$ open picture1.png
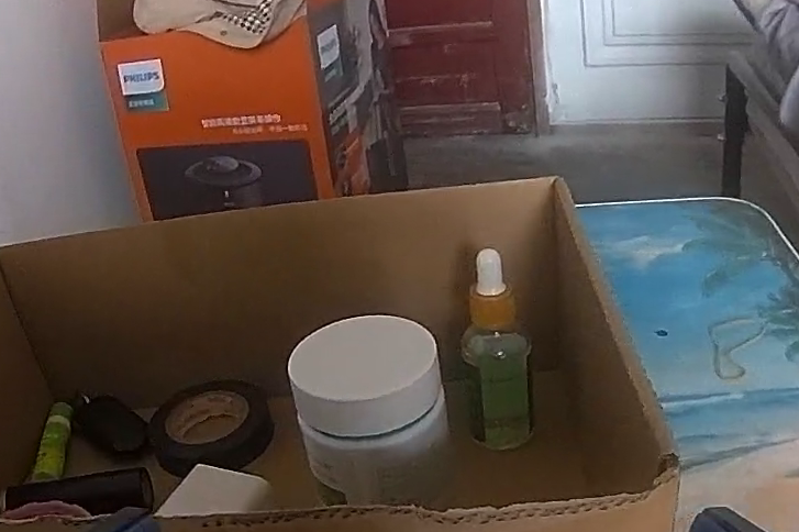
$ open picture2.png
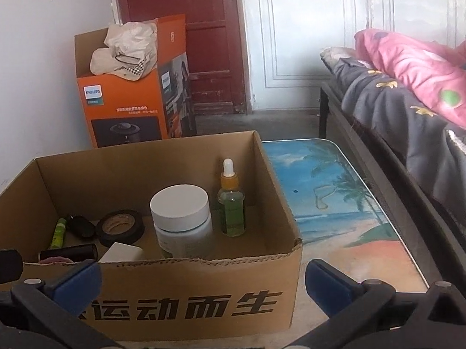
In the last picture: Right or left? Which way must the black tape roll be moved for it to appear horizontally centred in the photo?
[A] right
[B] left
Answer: A
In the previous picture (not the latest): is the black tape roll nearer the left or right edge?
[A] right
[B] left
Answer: B
